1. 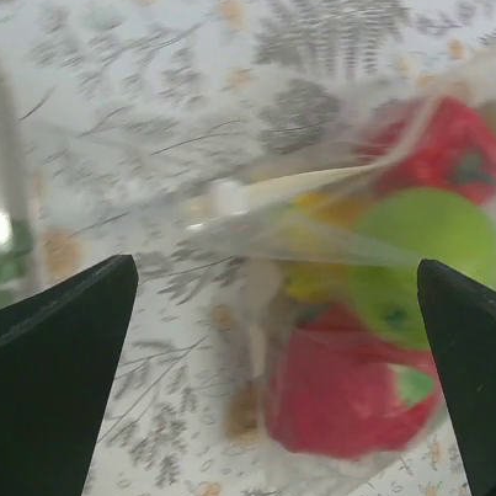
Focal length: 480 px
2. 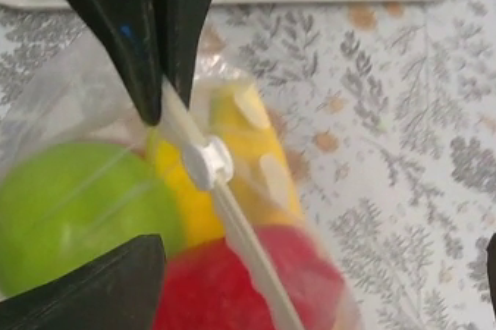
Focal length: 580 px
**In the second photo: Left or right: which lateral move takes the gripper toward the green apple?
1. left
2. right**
1

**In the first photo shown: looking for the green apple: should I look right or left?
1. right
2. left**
1

